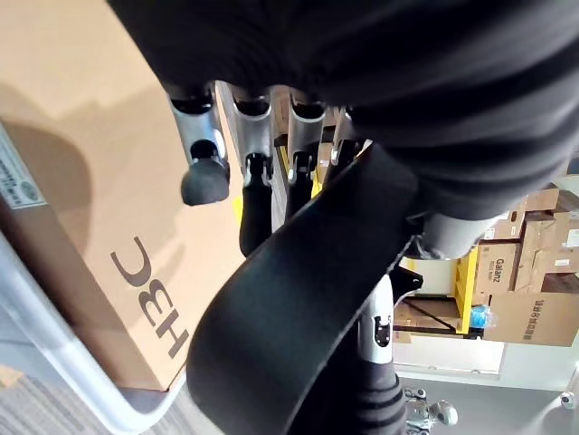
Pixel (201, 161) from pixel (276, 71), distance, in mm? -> ~55 mm.
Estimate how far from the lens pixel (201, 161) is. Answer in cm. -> ~11.3 cm.
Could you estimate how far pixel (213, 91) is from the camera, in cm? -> ~9.9 cm.
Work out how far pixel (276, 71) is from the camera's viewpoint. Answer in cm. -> ~7.1 cm.
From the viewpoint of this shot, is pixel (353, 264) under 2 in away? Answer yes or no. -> No.
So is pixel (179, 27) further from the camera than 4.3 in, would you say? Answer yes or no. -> No.
